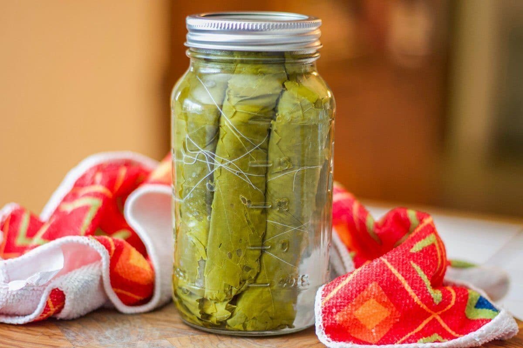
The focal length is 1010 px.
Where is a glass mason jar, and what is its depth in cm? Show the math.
Pixel: (253, 174)
Endpoints: (247, 333), (255, 12)
Apparent size = √((255 - 247)² + (333 - 12)²) = 321 px
Real size ≈ 22.8 cm
Distance = focal length × real size / apparent size = 1010 × 22.8 / 321 = 71.7 cm
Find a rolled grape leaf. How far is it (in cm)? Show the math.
Pixel: (240, 185)
Endpoints: (222, 321), (257, 64)
Apparent size = √((257 - 222)² + (321 - 64)²) = 259 px
Real size ≈ 18.2 cm
Distance = focal length × real size / apparent size = 1010 × 18.2 / 259 = 71.0 cm
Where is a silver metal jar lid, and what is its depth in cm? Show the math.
Pixel: (253, 31)
Endpoints: (187, 30), (320, 32)
Apparent size = √((320 - 187)² + (32 - 30)²) = 133 px
Real size ≈ 9.2 cm
Distance = focal length × real size / apparent size = 1010 × 9.2 / 133 = 69.9 cm
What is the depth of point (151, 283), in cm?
80.0
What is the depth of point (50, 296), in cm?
74.8
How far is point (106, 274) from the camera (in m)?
0.768
